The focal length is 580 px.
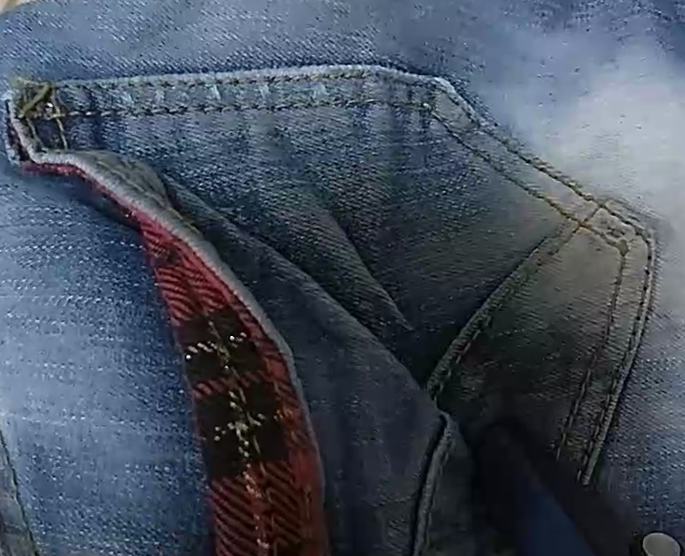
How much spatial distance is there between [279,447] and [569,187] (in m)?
0.084

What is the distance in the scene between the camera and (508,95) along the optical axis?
0.420ft

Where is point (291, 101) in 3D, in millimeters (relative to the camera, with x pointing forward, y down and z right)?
(111, -35, -9)

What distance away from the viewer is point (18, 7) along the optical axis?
11.0 centimetres

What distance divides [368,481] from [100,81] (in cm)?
9.1

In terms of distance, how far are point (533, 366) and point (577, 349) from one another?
0.010 meters

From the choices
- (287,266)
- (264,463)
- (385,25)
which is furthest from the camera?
(385,25)

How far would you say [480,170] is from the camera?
11.9 centimetres

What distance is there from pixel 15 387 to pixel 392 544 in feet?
0.215

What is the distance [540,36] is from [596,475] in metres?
0.106

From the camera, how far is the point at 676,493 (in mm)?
97

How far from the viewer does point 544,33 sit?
0.136 m

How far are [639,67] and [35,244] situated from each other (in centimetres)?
14.9

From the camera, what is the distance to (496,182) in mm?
118

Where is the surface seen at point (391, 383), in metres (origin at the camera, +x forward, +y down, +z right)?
(0.094, 0.017, 0.008)

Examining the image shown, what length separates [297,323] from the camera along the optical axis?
91 millimetres

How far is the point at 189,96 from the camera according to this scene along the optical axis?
0.107 m

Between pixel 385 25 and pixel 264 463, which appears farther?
pixel 385 25

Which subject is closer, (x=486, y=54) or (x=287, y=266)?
(x=287, y=266)

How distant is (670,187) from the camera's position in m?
0.119

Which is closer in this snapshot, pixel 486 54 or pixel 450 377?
pixel 450 377

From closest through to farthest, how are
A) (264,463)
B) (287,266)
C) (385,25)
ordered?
1. (264,463)
2. (287,266)
3. (385,25)

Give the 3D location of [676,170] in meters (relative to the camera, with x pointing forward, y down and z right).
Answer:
(0.121, -0.025, 0.082)
